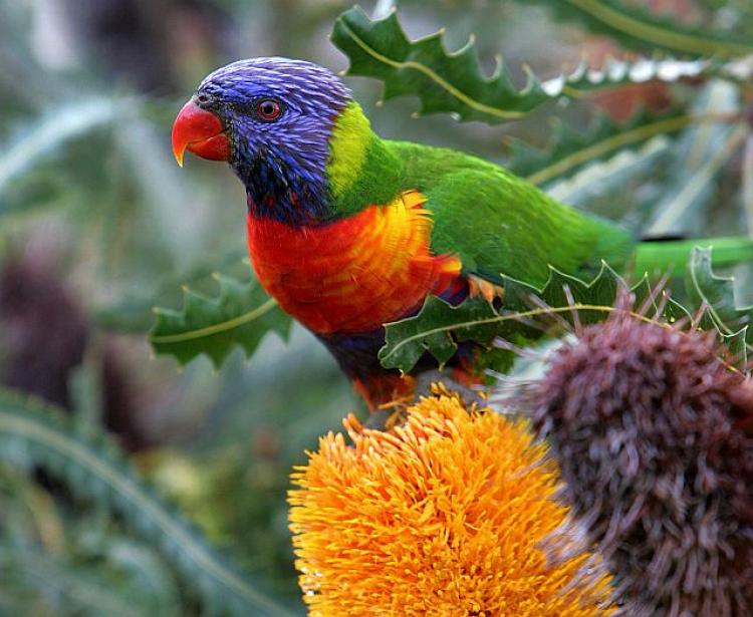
Input: What's the range from the camera to the green serrated leaf at (468, 78)?
Output: approx. 47.5 cm
Input: Give an estimate of the distance between the green serrated leaf at (468, 78) and the point at (242, 69).
Output: approx. 7.5 cm
Input: I want the one farther from the camera, the point at (732, 523) or the point at (242, 69).
Output: the point at (242, 69)
